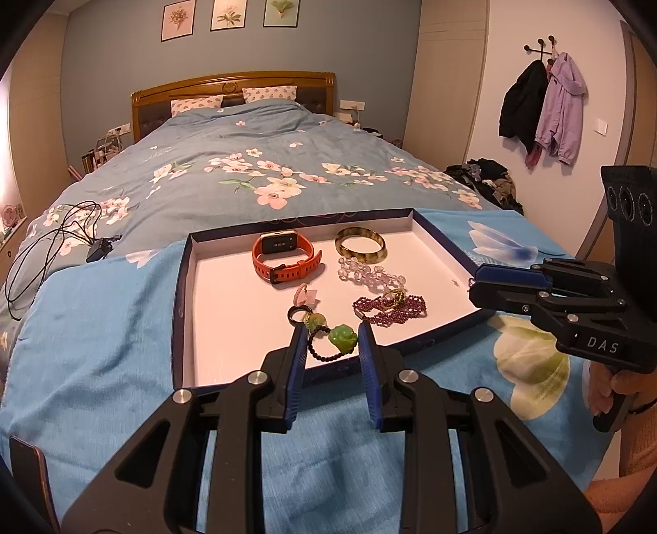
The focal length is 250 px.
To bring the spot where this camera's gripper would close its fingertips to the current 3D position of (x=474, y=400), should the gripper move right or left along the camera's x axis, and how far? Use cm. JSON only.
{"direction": "right", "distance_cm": 4.5}

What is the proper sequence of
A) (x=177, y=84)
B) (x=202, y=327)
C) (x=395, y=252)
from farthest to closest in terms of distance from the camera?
(x=177, y=84) → (x=395, y=252) → (x=202, y=327)

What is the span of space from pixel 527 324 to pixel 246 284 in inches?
12.39

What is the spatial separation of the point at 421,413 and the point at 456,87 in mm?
2376

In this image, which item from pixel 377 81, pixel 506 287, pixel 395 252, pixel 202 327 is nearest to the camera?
pixel 506 287

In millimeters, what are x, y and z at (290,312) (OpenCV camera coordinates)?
(-36, 41, 215)

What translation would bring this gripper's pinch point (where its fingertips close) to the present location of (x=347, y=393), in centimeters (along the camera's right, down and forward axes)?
(1.1, 5.7, 3.5)

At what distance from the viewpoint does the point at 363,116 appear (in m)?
2.172

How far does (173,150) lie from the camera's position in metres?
0.780

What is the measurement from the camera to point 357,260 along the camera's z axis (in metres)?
0.278

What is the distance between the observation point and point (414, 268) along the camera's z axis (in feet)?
0.932

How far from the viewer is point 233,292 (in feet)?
0.757

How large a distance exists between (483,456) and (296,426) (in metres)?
0.131

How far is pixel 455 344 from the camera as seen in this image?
8.02 inches

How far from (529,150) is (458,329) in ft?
5.319

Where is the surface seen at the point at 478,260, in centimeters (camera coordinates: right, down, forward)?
(20.4, -0.6, 30.9)

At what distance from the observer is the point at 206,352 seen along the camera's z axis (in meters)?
0.176

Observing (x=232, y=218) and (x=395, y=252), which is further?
(x=232, y=218)

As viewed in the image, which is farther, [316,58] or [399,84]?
[399,84]

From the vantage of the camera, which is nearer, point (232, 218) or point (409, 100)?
point (232, 218)

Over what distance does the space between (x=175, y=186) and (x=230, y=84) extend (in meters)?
1.695

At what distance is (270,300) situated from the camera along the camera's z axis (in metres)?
0.228

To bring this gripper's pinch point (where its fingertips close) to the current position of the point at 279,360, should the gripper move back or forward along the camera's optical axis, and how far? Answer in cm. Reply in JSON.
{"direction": "back", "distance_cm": 3.8}

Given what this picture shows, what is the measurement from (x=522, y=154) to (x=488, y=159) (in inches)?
12.55

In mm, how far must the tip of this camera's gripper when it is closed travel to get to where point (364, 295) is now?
117

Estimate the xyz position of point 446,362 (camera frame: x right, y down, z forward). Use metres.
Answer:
(0.099, 0.083, 0.189)

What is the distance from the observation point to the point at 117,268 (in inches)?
9.04
